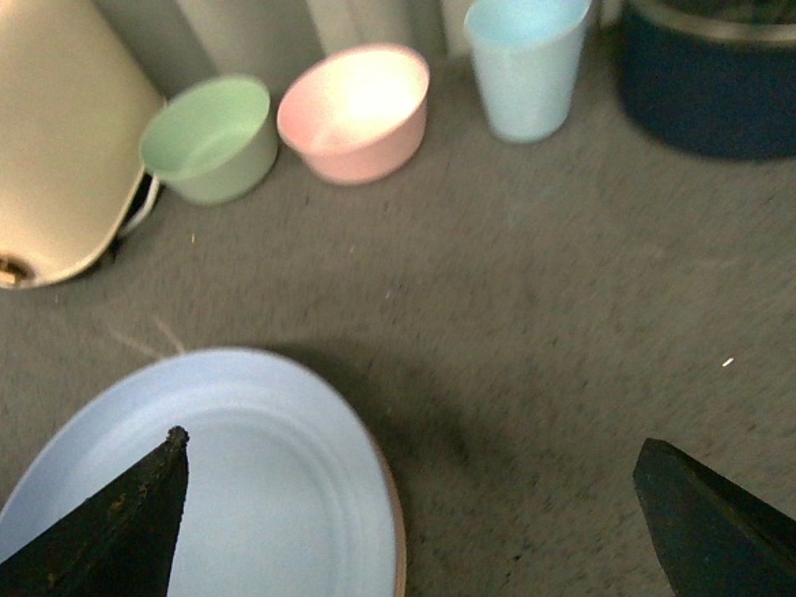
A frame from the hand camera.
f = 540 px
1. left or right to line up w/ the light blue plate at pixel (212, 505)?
left
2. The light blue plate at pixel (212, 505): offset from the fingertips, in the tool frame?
left by 0.089 meters / down by 0.158 meters / forward by 0.131 meters
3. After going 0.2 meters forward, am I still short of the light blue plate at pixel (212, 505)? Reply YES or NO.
NO
